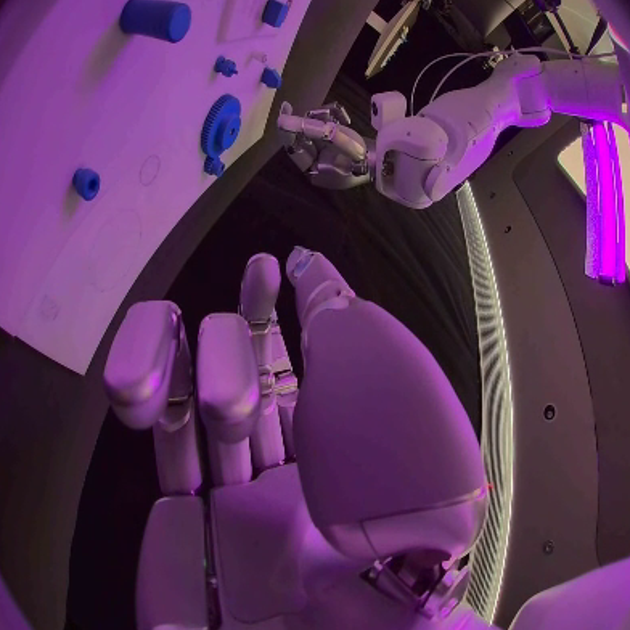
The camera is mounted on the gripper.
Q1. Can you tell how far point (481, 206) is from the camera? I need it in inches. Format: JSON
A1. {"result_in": 79.9}

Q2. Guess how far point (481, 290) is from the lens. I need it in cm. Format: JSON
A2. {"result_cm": 155.9}

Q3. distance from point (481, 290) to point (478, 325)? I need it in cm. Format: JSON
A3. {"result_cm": 31.3}

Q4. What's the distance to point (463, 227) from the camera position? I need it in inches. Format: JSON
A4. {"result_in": 81.8}

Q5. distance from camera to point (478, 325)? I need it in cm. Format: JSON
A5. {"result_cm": 143.4}

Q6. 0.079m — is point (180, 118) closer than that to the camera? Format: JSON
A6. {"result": false}

